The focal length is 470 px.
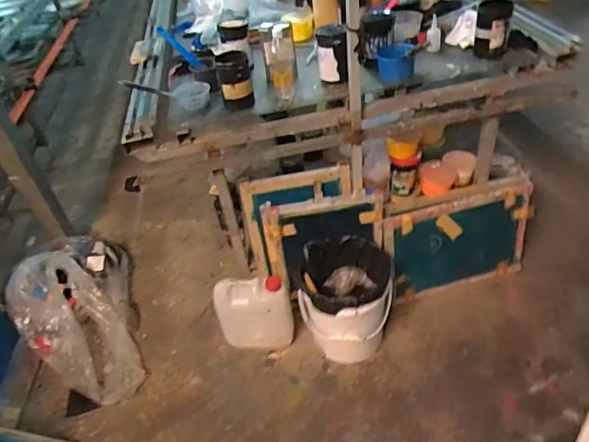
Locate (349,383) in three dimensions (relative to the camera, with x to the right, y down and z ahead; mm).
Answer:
(191, 562, 1635)

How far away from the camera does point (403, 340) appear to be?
5.716 feet

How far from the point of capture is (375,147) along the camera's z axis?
73.60 inches

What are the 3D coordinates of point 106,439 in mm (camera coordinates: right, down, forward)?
(-618, 719, 1522)

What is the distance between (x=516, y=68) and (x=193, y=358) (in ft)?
4.813

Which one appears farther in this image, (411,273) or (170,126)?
(411,273)

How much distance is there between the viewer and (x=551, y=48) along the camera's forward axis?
4.906ft

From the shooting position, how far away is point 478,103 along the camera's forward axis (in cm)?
153.4

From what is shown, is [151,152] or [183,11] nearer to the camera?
[151,152]

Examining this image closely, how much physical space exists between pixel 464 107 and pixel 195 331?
1.272m

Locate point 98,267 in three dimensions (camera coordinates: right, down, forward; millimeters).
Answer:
(-867, 205, 2038)

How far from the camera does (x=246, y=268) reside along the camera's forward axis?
1809mm

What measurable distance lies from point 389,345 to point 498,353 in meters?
0.370

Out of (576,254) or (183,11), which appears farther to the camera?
(183,11)

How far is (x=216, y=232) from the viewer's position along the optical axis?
2.264 metres

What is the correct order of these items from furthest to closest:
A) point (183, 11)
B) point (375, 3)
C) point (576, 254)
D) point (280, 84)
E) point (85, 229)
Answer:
point (85, 229)
point (183, 11)
point (576, 254)
point (375, 3)
point (280, 84)

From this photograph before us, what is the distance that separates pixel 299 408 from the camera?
1.569 meters

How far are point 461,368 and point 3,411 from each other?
5.166ft

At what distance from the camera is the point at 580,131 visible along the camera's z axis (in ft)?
8.145

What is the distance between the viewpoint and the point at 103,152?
2702 millimetres

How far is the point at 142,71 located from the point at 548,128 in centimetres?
207.3

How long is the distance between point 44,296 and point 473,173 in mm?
1697

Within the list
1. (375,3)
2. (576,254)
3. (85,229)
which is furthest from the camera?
(85,229)
